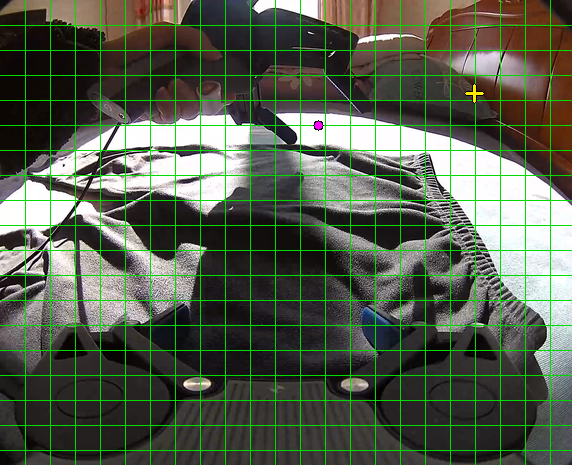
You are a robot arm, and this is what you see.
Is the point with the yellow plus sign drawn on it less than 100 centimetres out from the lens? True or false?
true

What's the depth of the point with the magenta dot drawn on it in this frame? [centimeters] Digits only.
49.2

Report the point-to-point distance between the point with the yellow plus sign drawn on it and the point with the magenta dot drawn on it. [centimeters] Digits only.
61.4

